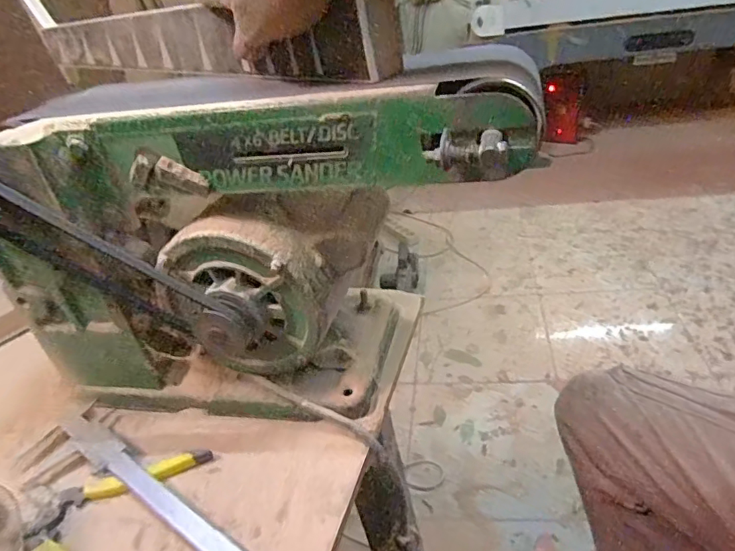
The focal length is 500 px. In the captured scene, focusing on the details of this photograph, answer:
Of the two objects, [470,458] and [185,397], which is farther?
[470,458]

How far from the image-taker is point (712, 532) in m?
0.49

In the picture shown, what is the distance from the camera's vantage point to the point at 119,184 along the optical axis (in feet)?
1.27

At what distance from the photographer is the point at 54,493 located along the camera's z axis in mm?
423

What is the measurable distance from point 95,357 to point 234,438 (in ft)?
0.48

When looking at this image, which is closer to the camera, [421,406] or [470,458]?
[470,458]

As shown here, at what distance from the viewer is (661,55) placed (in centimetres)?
207.4

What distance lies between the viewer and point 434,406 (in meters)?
1.32

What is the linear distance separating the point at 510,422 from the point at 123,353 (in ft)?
3.36

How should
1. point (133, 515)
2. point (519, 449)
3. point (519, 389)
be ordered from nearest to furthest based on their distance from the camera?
point (133, 515), point (519, 449), point (519, 389)

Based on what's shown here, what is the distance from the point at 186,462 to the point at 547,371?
113.6cm

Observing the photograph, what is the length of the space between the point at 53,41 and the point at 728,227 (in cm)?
208.6

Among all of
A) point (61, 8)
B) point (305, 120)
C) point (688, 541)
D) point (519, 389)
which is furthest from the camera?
point (519, 389)

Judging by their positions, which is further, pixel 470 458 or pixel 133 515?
pixel 470 458

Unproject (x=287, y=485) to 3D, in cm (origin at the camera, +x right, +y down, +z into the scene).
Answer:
(-6.1, 16.4, 39.6)

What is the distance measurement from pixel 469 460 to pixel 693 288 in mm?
963

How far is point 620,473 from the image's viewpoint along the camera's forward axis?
56.5 centimetres

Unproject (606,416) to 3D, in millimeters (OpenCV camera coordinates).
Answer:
(290, 170, 579)

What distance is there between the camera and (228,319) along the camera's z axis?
1.252 ft

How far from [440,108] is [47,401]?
45.1 cm

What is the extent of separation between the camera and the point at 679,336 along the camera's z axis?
1.37 meters

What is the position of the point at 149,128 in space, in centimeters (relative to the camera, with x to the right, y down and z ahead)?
(-14.5, -10.0, 34.7)

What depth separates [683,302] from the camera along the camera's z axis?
1477mm
